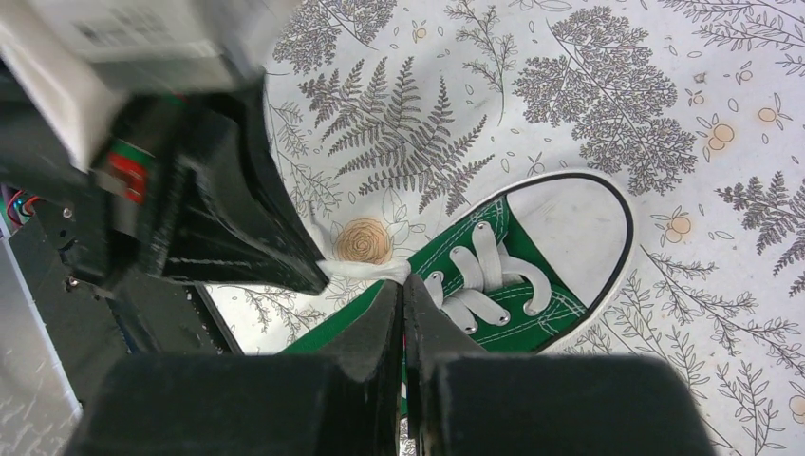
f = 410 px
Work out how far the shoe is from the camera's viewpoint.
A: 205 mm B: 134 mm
A
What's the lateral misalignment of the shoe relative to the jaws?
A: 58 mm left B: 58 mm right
B
